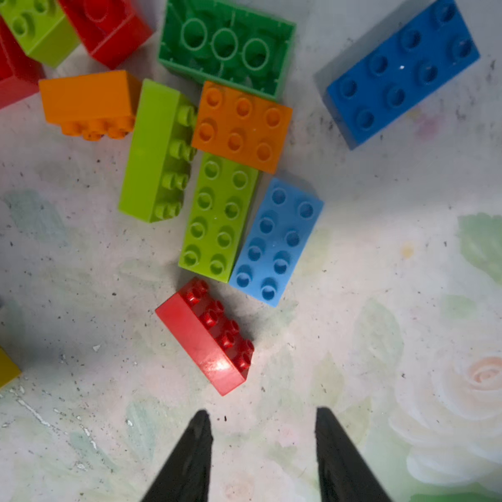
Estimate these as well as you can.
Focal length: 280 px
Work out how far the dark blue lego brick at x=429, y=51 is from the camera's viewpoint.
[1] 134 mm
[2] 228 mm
1

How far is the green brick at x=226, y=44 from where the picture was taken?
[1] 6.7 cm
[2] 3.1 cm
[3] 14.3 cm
3

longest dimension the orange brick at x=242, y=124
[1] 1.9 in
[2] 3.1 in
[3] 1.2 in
1

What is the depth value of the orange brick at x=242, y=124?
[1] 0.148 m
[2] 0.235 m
1

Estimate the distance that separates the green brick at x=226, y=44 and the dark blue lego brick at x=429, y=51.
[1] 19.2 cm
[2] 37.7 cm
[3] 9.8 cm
3

